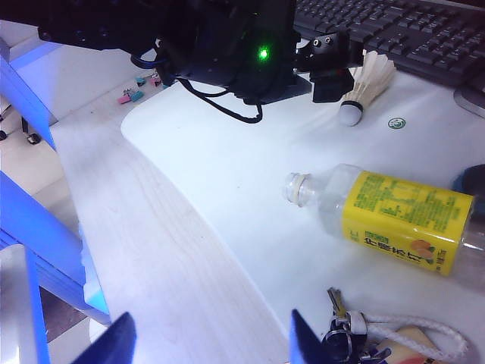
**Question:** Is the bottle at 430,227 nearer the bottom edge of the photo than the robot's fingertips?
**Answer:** no

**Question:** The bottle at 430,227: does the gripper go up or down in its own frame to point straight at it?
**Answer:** down

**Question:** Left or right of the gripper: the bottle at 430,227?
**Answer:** right

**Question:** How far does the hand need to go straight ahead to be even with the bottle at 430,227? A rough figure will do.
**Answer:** about 0.14 m

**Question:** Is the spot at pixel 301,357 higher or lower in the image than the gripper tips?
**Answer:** lower

